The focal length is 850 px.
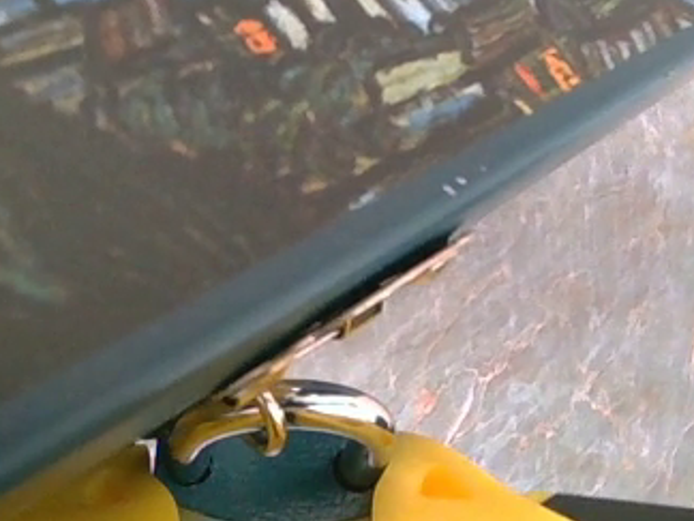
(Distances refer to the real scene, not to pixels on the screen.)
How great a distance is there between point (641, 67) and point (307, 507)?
55mm

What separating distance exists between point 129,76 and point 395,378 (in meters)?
0.249

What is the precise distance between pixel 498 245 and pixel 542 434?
0.102m

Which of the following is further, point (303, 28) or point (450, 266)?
point (450, 266)

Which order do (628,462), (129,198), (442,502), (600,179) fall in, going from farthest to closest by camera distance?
(628,462) > (600,179) > (442,502) > (129,198)

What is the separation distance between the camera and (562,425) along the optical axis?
0.409 metres

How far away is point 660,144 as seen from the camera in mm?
466

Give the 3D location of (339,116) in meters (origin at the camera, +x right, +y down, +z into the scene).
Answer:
(-0.001, -0.011, 0.064)

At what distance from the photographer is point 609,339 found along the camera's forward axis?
0.440 metres

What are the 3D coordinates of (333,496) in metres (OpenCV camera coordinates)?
(-0.002, 0.025, 0.092)

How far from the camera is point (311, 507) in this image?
0.091m

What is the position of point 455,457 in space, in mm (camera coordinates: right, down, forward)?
(11, 20, 92)

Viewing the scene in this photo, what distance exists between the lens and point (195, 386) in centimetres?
6.1

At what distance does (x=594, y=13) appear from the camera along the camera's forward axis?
7.9 centimetres

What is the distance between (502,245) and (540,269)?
36 mm

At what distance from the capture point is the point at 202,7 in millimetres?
62

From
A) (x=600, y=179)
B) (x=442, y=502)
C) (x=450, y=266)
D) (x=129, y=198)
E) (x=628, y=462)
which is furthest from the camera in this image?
(x=628, y=462)

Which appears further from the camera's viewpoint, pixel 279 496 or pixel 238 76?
pixel 279 496

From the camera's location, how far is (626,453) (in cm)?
47.5

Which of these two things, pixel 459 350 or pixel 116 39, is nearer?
pixel 116 39

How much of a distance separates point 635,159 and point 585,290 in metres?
0.078

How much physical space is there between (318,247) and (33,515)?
0.037 metres

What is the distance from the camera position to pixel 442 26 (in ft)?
0.232
